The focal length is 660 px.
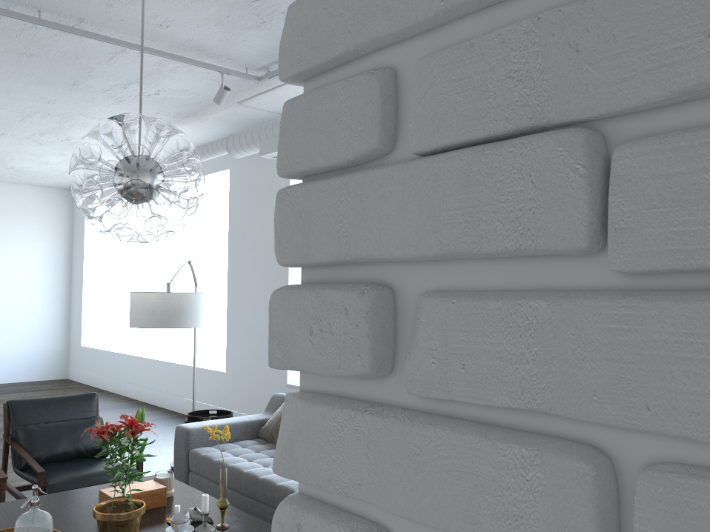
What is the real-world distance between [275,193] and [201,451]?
120 inches

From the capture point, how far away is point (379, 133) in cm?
43

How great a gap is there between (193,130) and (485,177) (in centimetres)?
709

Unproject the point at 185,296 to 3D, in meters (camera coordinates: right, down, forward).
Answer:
(-0.95, 0.17, 3.69)

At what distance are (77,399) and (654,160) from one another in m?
5.24

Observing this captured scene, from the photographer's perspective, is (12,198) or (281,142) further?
(12,198)

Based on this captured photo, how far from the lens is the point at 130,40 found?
4571mm

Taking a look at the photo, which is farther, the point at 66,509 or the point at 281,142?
the point at 66,509

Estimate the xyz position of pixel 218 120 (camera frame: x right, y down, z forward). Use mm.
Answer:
(-1391, -1481, 6666)

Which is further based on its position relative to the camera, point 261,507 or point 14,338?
point 14,338

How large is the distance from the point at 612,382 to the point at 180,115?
6.66 meters

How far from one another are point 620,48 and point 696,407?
0.54ft

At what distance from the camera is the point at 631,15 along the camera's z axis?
0.30 meters

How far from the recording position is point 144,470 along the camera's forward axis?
5.40 meters

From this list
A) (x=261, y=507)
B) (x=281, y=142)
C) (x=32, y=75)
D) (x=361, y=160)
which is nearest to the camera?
(x=361, y=160)

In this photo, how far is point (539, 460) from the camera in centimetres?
33

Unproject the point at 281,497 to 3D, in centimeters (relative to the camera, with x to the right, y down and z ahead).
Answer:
(-41, 128, 365)

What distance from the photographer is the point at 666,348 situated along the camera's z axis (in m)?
0.29

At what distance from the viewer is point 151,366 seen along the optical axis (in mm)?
8713

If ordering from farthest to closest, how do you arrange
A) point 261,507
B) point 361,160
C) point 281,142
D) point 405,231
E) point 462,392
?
point 261,507, point 281,142, point 361,160, point 405,231, point 462,392

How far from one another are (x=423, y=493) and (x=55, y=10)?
451 centimetres

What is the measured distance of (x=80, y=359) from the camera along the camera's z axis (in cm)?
1072

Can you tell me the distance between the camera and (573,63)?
0.33 metres
